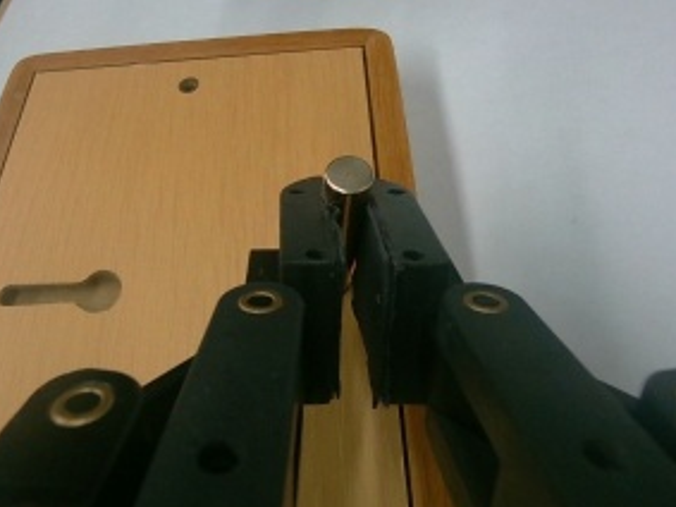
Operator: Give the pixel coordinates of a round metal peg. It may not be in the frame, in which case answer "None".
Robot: [347, 175]
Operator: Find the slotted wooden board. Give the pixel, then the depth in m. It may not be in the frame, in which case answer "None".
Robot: [146, 199], 0.131m
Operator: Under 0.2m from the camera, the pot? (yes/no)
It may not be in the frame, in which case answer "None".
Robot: None
